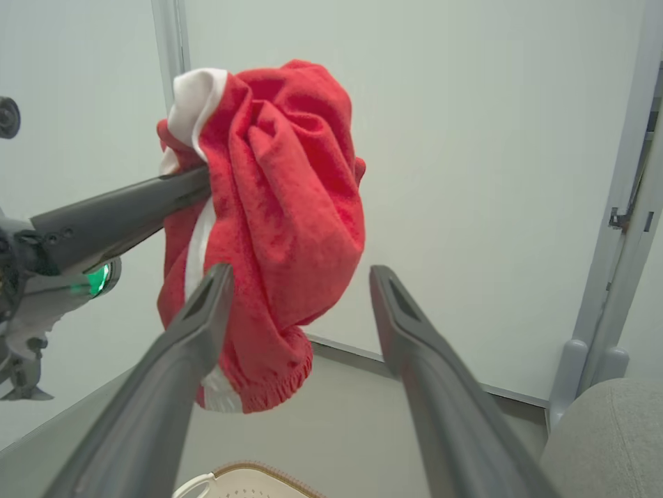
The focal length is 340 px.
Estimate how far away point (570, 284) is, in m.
0.633
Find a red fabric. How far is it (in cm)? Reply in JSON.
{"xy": [287, 169], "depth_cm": 12.2}
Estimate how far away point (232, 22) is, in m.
0.814
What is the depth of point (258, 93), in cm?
14.7
